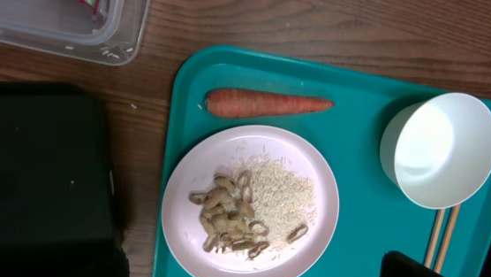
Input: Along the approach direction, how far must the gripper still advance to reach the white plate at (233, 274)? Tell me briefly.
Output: Approximately 16.4 centimetres.
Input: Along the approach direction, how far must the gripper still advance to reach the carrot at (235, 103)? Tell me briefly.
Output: Approximately 19.0 centimetres.
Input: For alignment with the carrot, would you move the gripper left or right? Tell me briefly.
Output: Left.
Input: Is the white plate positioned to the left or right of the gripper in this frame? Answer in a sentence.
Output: That's left.
